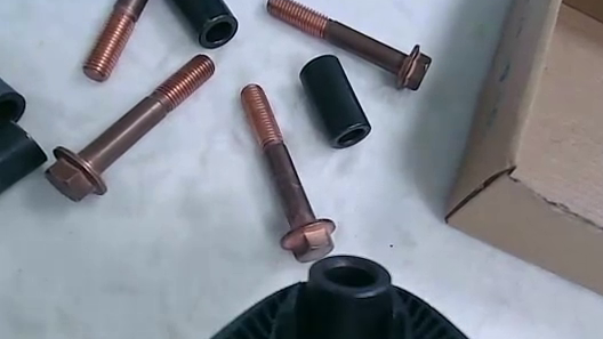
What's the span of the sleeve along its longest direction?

3.7 cm

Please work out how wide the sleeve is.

1.6 cm

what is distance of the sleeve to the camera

20.3 cm

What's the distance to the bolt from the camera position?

19.4 cm

